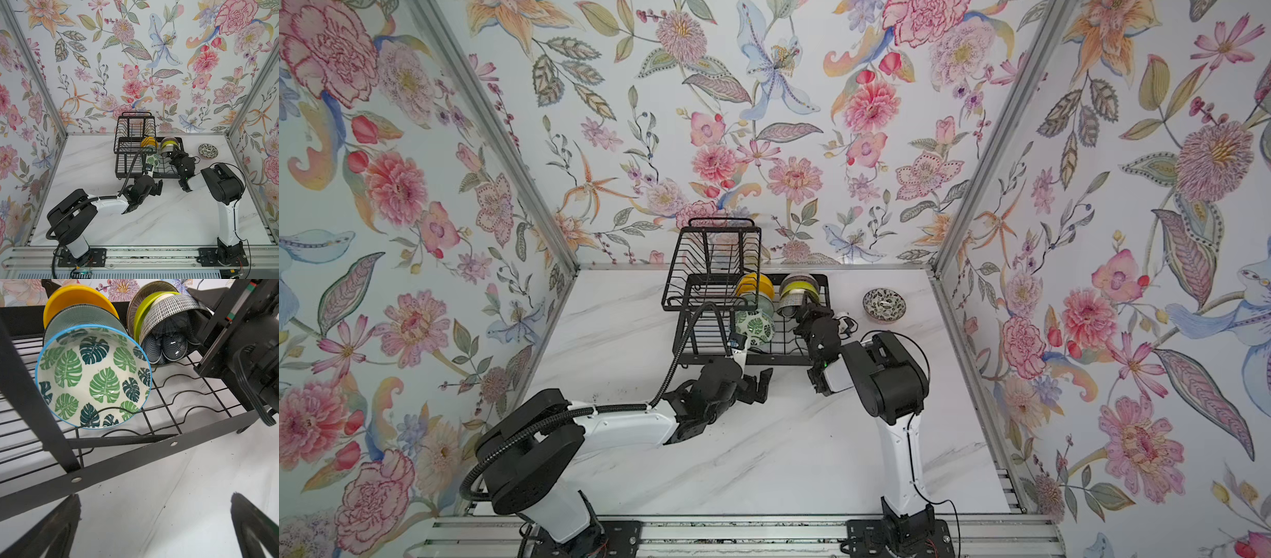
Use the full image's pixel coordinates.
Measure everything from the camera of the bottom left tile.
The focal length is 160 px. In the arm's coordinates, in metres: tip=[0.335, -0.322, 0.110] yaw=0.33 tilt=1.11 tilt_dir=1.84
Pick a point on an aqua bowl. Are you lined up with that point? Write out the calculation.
Aqua bowl: at (80, 315)
Going straight down, the gripper lands at: (143, 521)
Offset right in the picture ≈ -0.089 m
Offset up in the picture ≈ 0.179 m
Picture right, in the arm's axes = (cos(yaw), sin(yaw)) = (cos(0.33), sin(0.33)) = (0.946, 0.324)
Picture up, in the arm's axes = (-sin(yaw), cos(yaw)) = (-0.324, 0.946)
Move = offset right × picture right + offset up × picture up = -0.089 × (0.946, 0.324) + 0.179 × (-0.324, 0.946) = (-0.142, 0.140) m
Target = tip + move = (0.335, -0.322) + (-0.142, 0.140) = (0.193, -0.182) m
Length of the move = √((-0.142)² + 0.140²) = 0.199 m
Lined up (within 0.02 m)? 0.199 ≥ 0.02, so no
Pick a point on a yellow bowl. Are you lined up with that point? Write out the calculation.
Yellow bowl: at (77, 298)
Going straight down, the gripper lands at: (143, 521)
Offset right in the picture ≈ -0.107 m
Offset up in the picture ≈ 0.233 m
Picture right, in the arm's axes = (cos(yaw), sin(yaw)) = (cos(0.33), sin(0.33)) = (0.946, 0.324)
Picture up, in the arm's axes = (-sin(yaw), cos(yaw)) = (-0.324, 0.946)
Move = offset right × picture right + offset up × picture up = -0.107 × (0.946, 0.324) + 0.233 × (-0.324, 0.946) = (-0.177, 0.186) m
Target = tip + move = (0.335, -0.322) + (-0.177, 0.186) = (0.158, -0.136) m
Length of the move = √((-0.177)² + 0.186²) = 0.257 m
Lined up (within 0.02 m)? 0.257 ≥ 0.02, so no
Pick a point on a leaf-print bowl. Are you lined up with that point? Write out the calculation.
Leaf-print bowl: at (92, 375)
Going straight down, the gripper lands at: (143, 521)
Offset right in the picture ≈ -0.080 m
Offset up in the picture ≈ 0.152 m
Picture right, in the arm's axes = (cos(yaw), sin(yaw)) = (cos(0.33), sin(0.33)) = (0.946, 0.324)
Picture up, in the arm's axes = (-sin(yaw), cos(yaw)) = (-0.324, 0.946)
Move = offset right × picture right + offset up × picture up = -0.080 × (0.946, 0.324) + 0.152 × (-0.324, 0.946) = (-0.125, 0.118) m
Target = tip + move = (0.335, -0.322) + (-0.125, 0.118) = (0.210, -0.204) m
Length of the move = √((-0.125)² + 0.118²) = 0.172 m
Lined up (within 0.02 m)? 0.172 ≥ 0.02, so no
